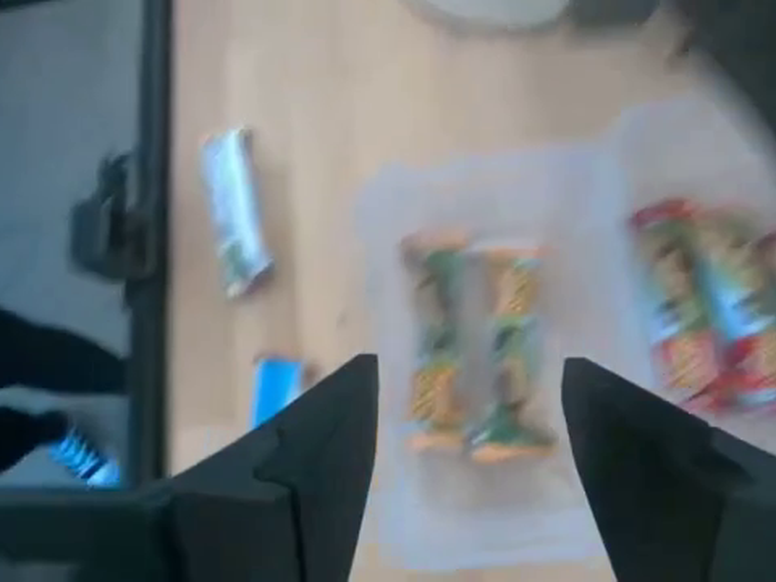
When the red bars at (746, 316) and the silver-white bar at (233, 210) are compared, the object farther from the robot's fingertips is the silver-white bar.
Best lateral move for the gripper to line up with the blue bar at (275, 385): left.
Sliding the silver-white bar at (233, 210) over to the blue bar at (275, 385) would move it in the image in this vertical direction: down.
